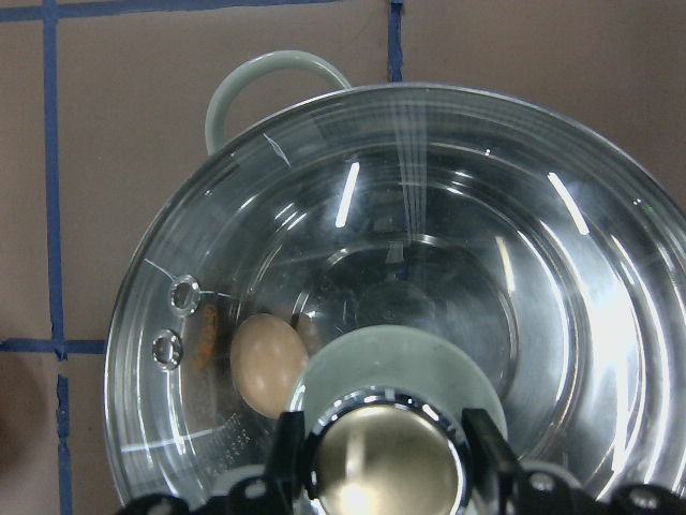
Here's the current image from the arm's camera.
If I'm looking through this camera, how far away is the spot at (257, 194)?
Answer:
About 0.226m.
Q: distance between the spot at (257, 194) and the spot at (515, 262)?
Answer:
About 0.139m.
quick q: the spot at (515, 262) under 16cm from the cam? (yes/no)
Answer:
No.
